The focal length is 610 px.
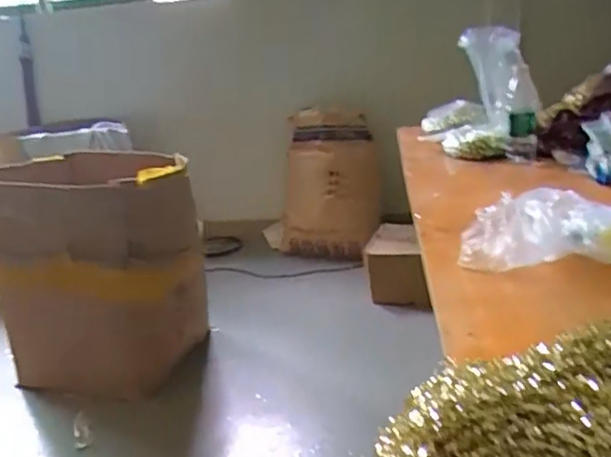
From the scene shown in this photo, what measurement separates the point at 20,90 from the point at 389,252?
161.2 centimetres

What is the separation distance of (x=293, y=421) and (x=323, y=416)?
0.263ft

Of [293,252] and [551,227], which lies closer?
[551,227]

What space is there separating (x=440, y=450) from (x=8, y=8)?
2269mm

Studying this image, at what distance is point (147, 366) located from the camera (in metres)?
1.762

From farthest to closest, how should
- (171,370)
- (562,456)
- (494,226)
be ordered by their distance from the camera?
(171,370), (494,226), (562,456)

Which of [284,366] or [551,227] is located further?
[284,366]

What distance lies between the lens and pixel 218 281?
8.047 feet

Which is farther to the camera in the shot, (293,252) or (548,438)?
(293,252)

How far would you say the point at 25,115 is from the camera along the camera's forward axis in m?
2.602

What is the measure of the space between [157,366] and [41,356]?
354 mm

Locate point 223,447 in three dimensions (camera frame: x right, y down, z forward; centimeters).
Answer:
(-20.0, 53.5, 148.9)

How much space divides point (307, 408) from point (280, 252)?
1.101 m

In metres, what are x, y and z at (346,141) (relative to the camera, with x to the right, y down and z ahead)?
(0.160, -0.345, 2.404)

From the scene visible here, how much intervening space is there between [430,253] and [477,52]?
0.824m

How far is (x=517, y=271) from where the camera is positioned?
2.721 ft

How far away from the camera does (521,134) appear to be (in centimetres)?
142.9

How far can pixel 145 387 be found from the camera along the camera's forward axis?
170.3 centimetres

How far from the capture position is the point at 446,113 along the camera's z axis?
1.704m

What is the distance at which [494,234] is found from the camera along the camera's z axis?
34.38 inches

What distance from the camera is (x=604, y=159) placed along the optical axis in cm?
121.1

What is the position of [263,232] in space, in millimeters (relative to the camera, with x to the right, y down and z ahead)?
(-183, 19, 2683)

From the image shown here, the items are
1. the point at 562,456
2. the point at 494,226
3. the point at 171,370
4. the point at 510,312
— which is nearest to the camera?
the point at 562,456
